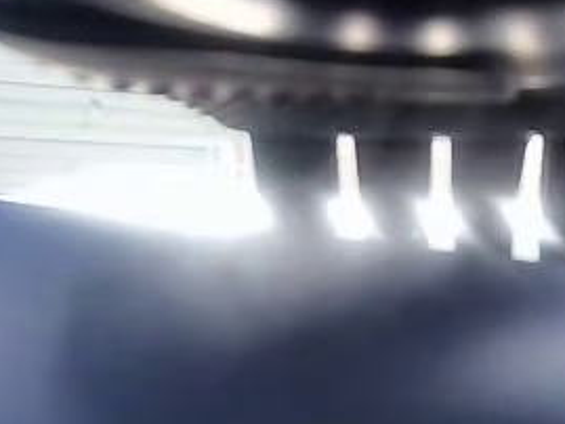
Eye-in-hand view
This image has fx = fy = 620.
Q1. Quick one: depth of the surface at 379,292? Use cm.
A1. 8.3

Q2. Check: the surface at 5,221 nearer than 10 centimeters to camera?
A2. Yes.

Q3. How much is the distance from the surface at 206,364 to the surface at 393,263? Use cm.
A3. 2.8

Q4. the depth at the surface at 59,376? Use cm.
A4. 7.1

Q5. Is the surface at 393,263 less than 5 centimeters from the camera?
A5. No.

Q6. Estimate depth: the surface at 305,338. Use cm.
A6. 7.7

